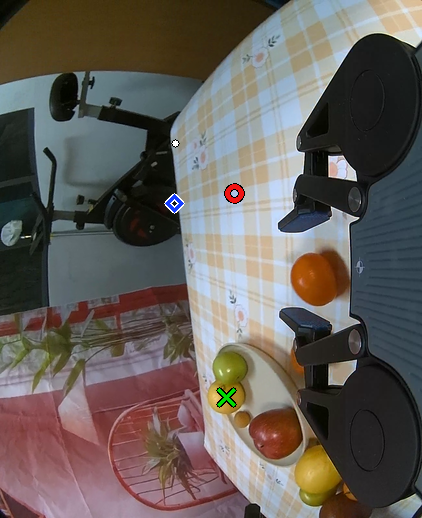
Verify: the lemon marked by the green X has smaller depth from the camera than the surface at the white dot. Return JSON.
{"answer": true}
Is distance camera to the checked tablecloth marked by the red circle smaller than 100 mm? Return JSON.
{"answer": false}
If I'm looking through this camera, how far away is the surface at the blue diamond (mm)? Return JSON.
{"answer_mm": 1307}
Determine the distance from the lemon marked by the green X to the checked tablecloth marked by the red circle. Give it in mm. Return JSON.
{"answer_mm": 274}
